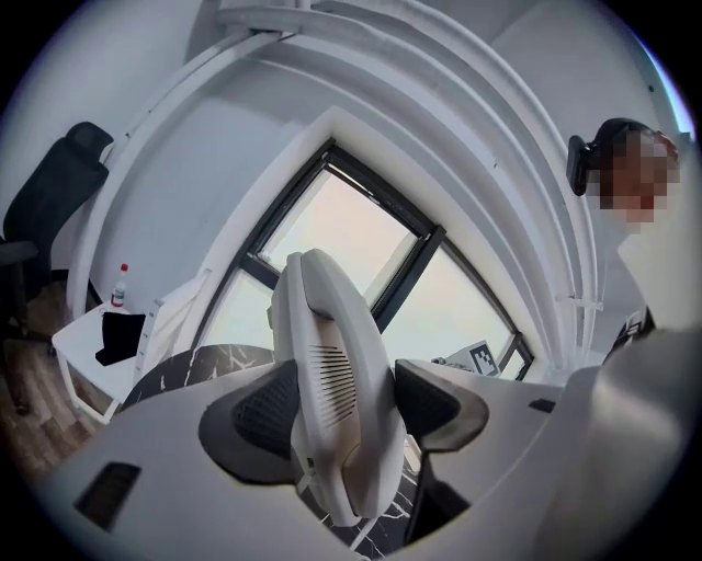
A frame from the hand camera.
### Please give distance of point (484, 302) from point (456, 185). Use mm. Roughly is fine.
1116 mm.

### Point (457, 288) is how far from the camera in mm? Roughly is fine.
1201 mm.

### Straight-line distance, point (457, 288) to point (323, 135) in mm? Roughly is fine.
1436 mm.

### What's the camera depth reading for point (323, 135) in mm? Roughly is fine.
759 mm.

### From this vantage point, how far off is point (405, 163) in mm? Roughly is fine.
741 mm.

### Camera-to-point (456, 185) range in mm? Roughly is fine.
751 mm.

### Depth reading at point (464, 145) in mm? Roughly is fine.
620 mm.

